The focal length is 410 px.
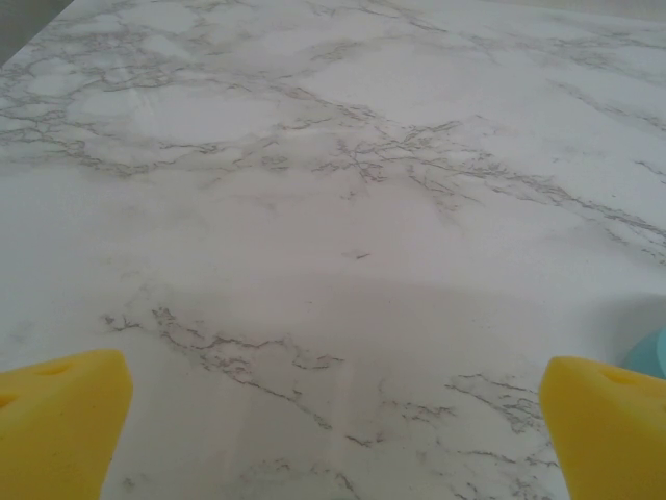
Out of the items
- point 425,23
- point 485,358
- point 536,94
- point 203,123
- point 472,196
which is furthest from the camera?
point 425,23

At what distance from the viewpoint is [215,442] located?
5.55 inches

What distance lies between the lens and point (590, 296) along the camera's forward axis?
182mm

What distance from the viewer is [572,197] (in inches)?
8.55

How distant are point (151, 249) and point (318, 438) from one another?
0.361ft

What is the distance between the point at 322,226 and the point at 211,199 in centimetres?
5.7

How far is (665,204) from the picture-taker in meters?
0.217

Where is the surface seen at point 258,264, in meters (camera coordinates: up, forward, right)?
(-0.006, 0.183, -0.032)

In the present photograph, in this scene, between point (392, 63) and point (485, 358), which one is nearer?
point (485, 358)

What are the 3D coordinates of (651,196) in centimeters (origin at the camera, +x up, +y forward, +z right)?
(2.9, 22.1, 17.6)

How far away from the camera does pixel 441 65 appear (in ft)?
0.932

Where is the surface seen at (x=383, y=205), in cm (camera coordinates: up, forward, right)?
(2.2, 20.7, 2.7)

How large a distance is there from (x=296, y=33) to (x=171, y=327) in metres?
0.236

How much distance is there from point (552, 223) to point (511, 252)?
3.2 centimetres

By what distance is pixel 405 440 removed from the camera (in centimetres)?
14.4

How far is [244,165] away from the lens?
0.716 feet

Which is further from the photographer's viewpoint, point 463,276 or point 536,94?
point 536,94

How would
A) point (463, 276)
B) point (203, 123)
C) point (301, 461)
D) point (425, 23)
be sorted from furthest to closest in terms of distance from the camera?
point (425, 23)
point (203, 123)
point (463, 276)
point (301, 461)

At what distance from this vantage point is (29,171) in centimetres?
20.9

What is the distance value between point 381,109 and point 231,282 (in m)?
0.146

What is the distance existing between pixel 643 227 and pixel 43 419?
0.255 metres

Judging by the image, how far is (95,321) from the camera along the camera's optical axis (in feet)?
0.537
